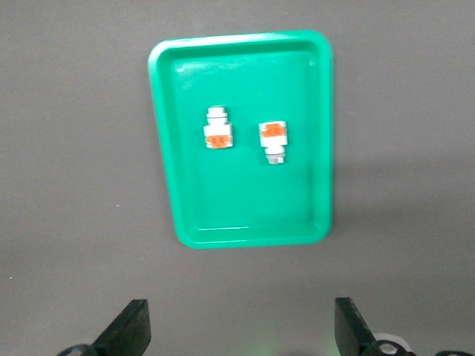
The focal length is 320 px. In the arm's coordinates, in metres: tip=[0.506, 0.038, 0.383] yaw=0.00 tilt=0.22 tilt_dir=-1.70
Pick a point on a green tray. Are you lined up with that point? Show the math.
Green tray: at (232, 199)
Going straight down, the gripper lands at: (263, 167)
Offset right in the image ≈ -0.055 m
Offset up in the image ≈ -0.055 m
Image right, in the arm's axes = (cos(yaw), sin(yaw)) = (cos(0.00), sin(0.00)) = (1.000, 0.000)
Image up, in the arm's axes = (-sin(yaw), cos(yaw)) = (0.000, 1.000)
Move = offset right · image right + offset up · image up = -0.055 · (1.000, 0.000) + (-0.055) · (0.000, 1.000) = (-0.055, -0.055) m
New position = tip + move = (0.506, 0.038) + (-0.055, -0.055) = (0.451, -0.017) m
Length of the move = √((-0.055)² + (-0.055)²) = 0.078 m
Lined up (within 0.02 m)? 0.078 ≥ 0.02, so no
